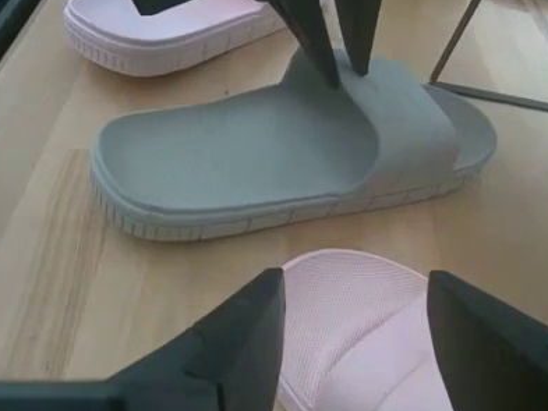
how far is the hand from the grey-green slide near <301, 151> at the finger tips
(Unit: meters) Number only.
0.173
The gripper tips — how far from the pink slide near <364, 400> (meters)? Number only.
0.076
